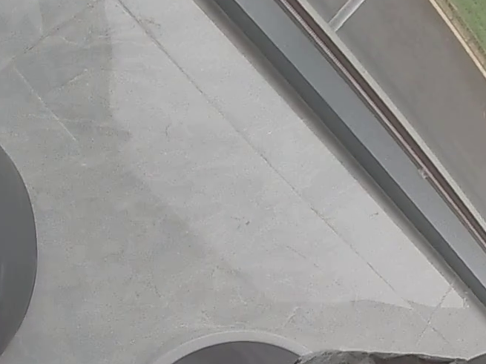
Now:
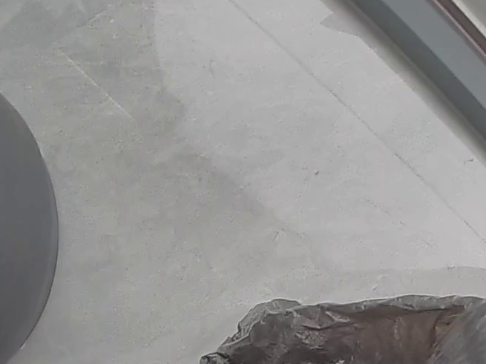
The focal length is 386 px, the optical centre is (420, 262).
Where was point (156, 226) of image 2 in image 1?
[117, 260]
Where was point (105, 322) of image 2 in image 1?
[72, 336]
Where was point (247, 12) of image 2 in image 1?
[198, 86]
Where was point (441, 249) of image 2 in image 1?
[347, 286]
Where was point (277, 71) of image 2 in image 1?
[220, 137]
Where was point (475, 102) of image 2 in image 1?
[381, 167]
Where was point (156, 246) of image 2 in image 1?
[116, 276]
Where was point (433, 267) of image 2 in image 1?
[341, 301]
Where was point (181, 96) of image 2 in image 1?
[141, 154]
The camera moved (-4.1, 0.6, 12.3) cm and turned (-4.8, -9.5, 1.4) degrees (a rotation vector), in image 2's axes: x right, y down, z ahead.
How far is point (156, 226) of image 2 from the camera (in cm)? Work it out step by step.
In image 1: (117, 260)
Lens distortion: too large to triangulate
Depth by eye ≈ 35.5 cm
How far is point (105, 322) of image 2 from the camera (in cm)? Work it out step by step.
In image 1: (72, 336)
Lens distortion: too large to triangulate
Depth by eye ≈ 32.9 cm
